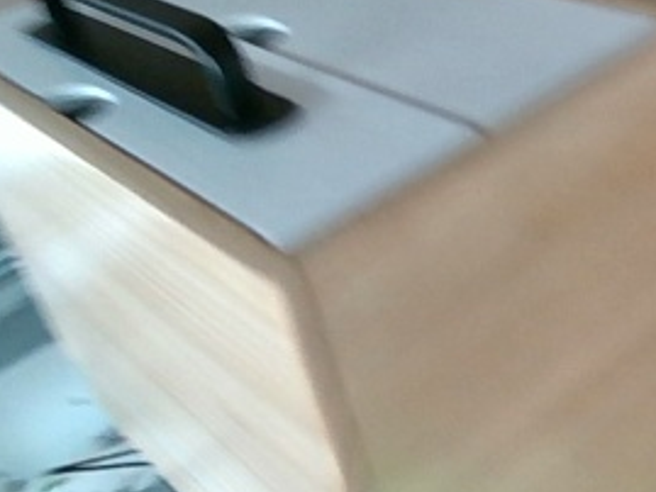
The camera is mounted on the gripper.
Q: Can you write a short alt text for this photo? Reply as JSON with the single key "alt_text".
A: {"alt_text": "Blurry close-up of the corner of a wooden box-like object with a grey top panel and a black handle"}
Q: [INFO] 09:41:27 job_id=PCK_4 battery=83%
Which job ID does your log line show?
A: PCK_4
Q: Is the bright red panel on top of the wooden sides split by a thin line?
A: There is a thin line across the panel, but the panel is grey, not red.
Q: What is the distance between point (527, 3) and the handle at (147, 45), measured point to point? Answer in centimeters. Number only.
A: 15
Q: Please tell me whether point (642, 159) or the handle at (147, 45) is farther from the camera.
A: handle at (147, 45)
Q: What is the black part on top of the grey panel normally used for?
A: gripping to lift or pull
